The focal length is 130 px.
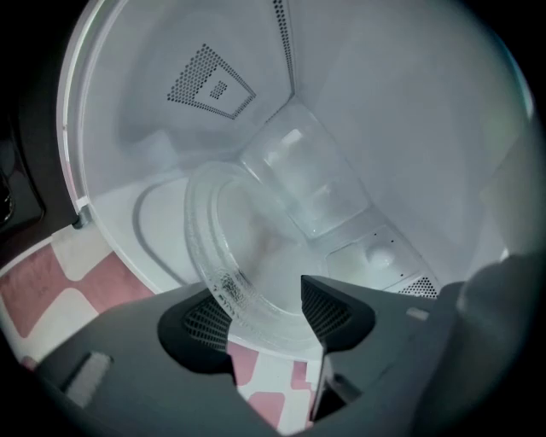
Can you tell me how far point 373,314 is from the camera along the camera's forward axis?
0.124 ft

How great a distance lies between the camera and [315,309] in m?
0.073

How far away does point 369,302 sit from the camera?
0.046 meters

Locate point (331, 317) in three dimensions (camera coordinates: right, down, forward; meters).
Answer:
(0.033, 0.056, 0.057)

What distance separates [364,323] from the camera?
0.120 ft

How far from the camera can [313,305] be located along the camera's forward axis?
0.248ft

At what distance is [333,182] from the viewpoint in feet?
0.803

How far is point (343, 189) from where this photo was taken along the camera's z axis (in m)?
0.242

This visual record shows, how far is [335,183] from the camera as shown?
0.243 metres

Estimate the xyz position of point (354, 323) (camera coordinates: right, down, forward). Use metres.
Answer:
(0.036, 0.046, 0.040)

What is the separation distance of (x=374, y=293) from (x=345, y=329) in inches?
0.96
